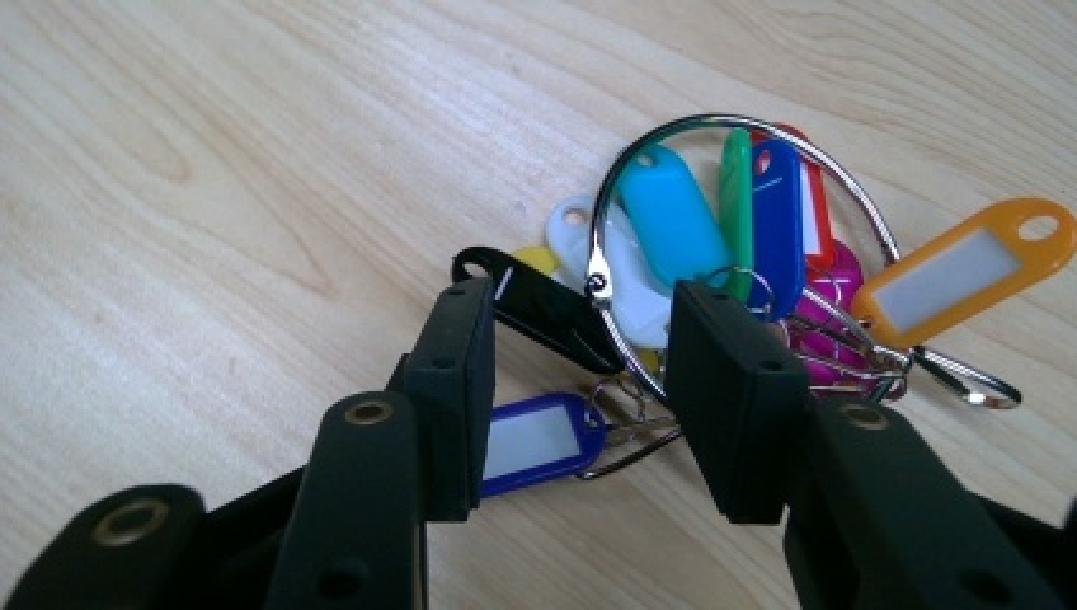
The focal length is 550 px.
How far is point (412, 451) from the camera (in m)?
0.06
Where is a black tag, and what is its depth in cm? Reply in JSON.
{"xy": [542, 306], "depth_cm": 13.2}
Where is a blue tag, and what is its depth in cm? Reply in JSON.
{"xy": [534, 440], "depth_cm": 12.9}
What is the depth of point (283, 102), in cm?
14.9
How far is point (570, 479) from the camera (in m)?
0.14
